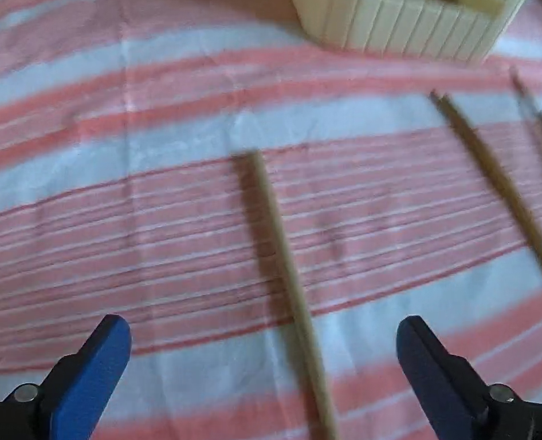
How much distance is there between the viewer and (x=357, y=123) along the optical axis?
0.187 meters

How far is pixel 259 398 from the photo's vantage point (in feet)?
0.421

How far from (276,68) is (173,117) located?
0.068 metres

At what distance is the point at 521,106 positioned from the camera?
0.216 metres

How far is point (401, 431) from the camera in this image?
0.126 meters

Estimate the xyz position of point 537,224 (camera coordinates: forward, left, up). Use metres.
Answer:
(0.172, -0.164, -0.002)

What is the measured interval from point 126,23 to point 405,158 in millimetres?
205

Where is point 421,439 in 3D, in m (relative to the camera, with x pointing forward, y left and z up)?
(0.124, -0.067, -0.096)

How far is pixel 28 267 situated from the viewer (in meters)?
0.138

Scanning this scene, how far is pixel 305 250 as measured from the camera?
15.5cm

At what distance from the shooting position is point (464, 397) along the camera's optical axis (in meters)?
0.067

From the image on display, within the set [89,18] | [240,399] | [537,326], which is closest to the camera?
[240,399]

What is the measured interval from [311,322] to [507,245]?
0.121 meters

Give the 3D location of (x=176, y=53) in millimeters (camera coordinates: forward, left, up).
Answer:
(196, 58, 103)

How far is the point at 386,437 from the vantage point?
0.124 m

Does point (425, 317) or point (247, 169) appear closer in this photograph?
point (425, 317)

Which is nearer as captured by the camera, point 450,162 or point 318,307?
point 318,307

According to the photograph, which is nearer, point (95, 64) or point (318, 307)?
point (318, 307)

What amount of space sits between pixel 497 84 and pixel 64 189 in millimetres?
302

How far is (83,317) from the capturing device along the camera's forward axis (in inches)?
5.23

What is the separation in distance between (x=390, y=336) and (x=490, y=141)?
5.72 inches

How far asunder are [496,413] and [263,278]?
0.347 feet

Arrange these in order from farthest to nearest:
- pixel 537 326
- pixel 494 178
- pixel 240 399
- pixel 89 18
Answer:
pixel 89 18 → pixel 494 178 → pixel 537 326 → pixel 240 399
